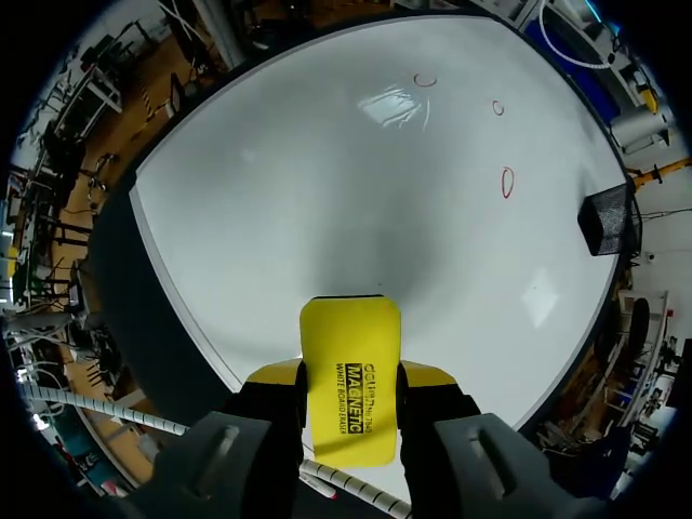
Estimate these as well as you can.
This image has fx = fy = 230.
Input: Where along the depth axis is the eraser at <350, 373>, counting from the camera? Reply in plain English.
Output: The depth is 0.090 m.
Input: How far from the camera would you say pixel <226, 271> is? Reply in plain English.
Output: Somewhere near 0.182 m.
Input: What's the distance from my viewpoint to pixel <335, 258>? Reply in plain English.
Output: I'd say 0.185 m.
Input: Depth of pixel <461, 283> from the viewer? Reply in plain English.
Output: The camera is 0.187 m from pixel <461, 283>.
